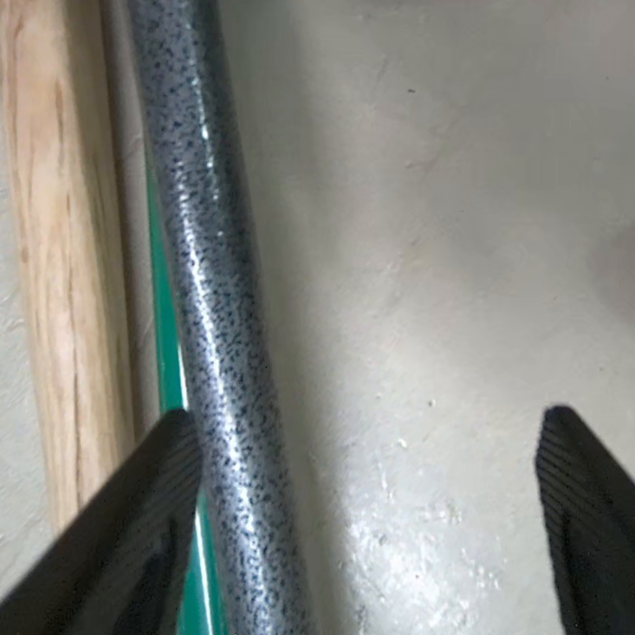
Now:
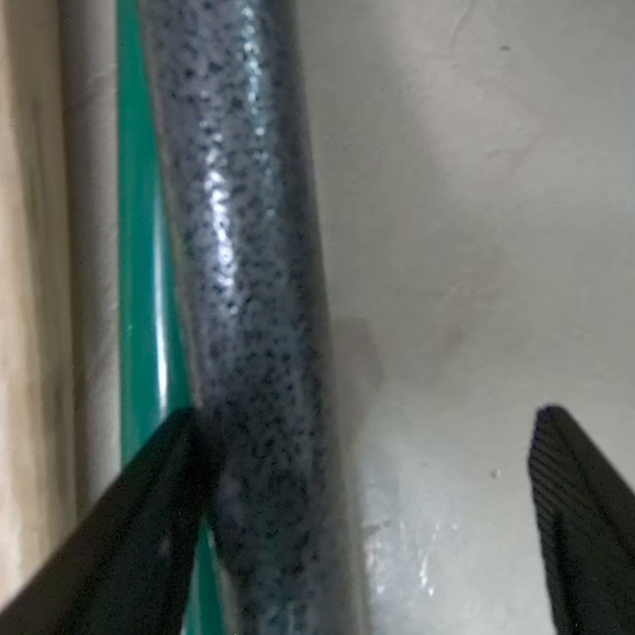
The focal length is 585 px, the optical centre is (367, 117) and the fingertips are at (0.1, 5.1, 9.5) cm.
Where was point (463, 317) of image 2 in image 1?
[397, 286]
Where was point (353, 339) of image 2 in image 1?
[319, 307]
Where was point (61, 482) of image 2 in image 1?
[123, 405]
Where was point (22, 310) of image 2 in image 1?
[93, 287]
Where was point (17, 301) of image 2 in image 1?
[90, 281]
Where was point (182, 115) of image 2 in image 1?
[160, 153]
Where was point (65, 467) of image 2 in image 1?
[124, 394]
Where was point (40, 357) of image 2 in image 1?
[105, 317]
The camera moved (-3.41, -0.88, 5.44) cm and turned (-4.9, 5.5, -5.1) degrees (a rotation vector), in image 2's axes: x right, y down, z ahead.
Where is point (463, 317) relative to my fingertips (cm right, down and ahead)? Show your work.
Same point in image 1: (397, 286)
Lens distortion: small
With the camera's turn undone = (397, 286) rotated by (4.9, -5.5, 5.1) degrees = (328, 233)
Shift in x = 328 - 463 = -135 px
Pixels from centre = 328 - 367 = -39 px
Depth = (focal length · move right - pixels from centre · move ahead) / shift = (585 · (-3.41) - (-39) · 5.44) / (-135) = (-1994.85 - (-212.16)) / (-135) = -1782.69 / (-135) = 13.2 cm
Right of the camera ≈ 2.2 cm
Down from the camera ≈ 4.2 cm
From the fingertips = (right, down, depth) - fingertips = (2.2, 4.2, 13.2) - (0.1, 5.1, 9.5) = (2.1, -0.9, 3.7) cm
Between the fingers? no
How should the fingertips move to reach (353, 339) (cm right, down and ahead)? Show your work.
Same point in image 1: (319, 307)
Lens distortion: small
With the camera's turn undone = (319, 307) rotated by (4.9, -5.5, 5.1) degrees = (249, 248)
Shift in x = 249 - 353 = -104 px
Pixels from centre = 249 - 367 = -118 px
Depth = (focal length · move right - pixels from centre · move ahead) / shift = (585 · (-3.41) - (-118) · 5.44) / (-104) = (-1994.85 - (-641.92)) / (-104) = -1352.93 / (-104) = 13.0 cm
Right of the camera ≈ -0.3 cm
Down from the camera ≈ 4.6 cm
From the fingertips = (right, down, depth) - fingertips = (-0.3, 4.6, 13.0) - (0.1, 5.1, 9.5) = (-0.4, -0.5, 3.5) cm
Between the fingers? no
